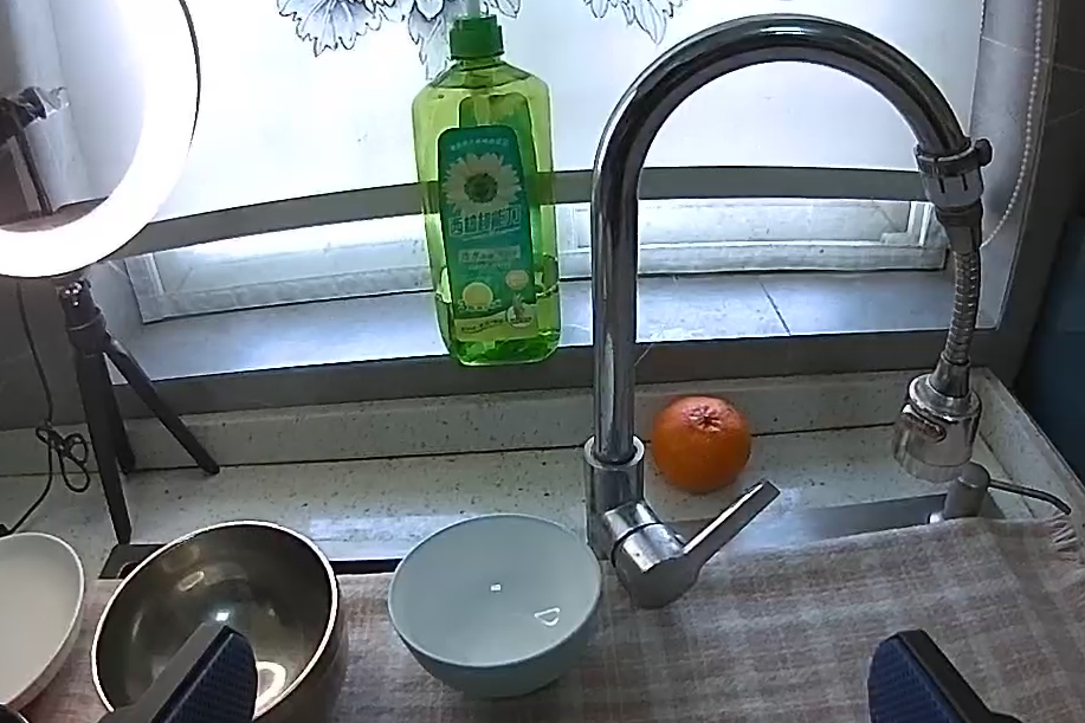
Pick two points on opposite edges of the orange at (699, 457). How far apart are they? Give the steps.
Physical span ≈ 7.1 cm
Edges: (699, 395), (699, 492)
Span in pixels = 492 - 395 = 97 px
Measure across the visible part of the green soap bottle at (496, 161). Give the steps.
Physical span ≈ 8.9 cm
Edges: (416, 166), (552, 158)
Span in pixels = √((552 - 416)² + (166 - 158)²) = 136 px
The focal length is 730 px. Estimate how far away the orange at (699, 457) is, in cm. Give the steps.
Distance = focal length × physical span / span in pixels = 730 × 7.1 / 97 = 53.4 cm
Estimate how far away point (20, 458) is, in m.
0.589
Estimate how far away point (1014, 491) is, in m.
0.448
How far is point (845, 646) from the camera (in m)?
0.388
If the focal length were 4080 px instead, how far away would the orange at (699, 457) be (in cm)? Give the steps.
Distance = focal length × physical span / span in pixels = 4080 × 7.1 / 97 = 298.6 cm
